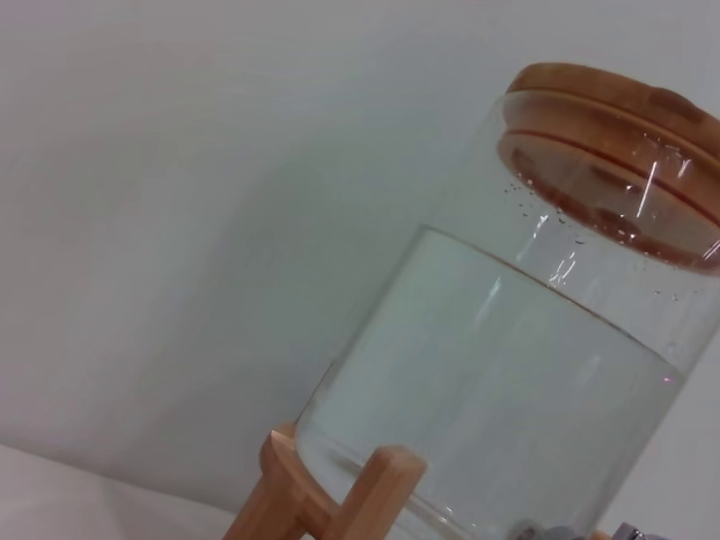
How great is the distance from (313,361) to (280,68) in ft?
0.658

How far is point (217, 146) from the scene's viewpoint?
43.3cm

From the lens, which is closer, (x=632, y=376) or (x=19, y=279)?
(x=632, y=376)

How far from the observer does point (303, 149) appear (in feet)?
1.491

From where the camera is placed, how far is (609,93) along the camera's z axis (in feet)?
0.966

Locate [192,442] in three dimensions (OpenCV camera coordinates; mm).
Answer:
(-114, 118, 482)

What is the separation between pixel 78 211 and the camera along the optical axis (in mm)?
414

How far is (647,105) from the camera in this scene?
0.286 meters

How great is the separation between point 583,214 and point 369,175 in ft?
0.630

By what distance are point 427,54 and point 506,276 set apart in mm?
222

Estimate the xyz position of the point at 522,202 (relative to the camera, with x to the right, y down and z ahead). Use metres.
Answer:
(0.073, -0.030, 0.316)

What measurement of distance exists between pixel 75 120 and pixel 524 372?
11.10 inches

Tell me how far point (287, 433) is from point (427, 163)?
0.223 m

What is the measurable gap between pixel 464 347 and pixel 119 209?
0.761 feet

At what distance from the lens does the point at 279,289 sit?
1.559ft

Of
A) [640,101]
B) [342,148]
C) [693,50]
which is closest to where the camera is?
[640,101]

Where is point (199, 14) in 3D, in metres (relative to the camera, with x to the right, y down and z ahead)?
(-0.093, -0.148, 0.412)

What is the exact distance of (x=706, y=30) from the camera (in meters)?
0.544

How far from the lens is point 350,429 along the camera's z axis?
323mm

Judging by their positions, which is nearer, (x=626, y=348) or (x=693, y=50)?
(x=626, y=348)

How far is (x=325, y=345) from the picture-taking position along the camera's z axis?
501 millimetres

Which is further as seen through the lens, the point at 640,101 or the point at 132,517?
the point at 132,517

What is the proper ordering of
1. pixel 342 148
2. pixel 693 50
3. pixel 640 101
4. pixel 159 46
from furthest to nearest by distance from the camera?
pixel 693 50 → pixel 342 148 → pixel 159 46 → pixel 640 101
